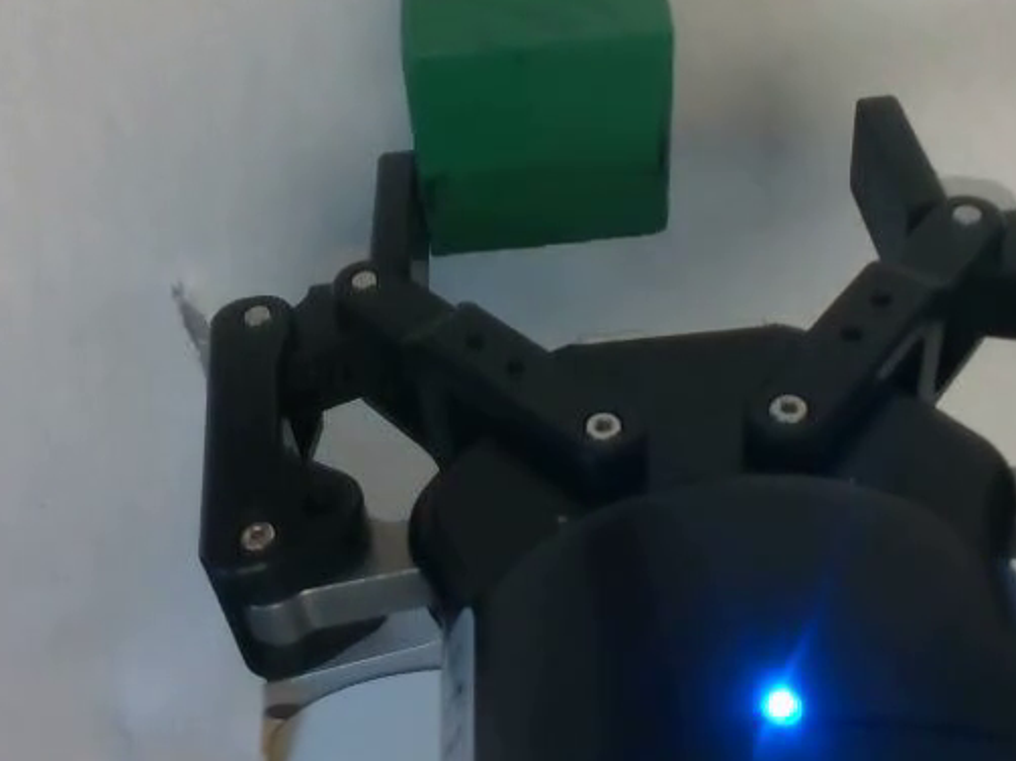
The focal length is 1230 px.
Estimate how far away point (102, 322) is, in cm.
32.9
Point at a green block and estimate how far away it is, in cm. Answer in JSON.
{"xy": [537, 65], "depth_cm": 21.8}
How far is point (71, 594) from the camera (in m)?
0.422
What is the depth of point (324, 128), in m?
0.286
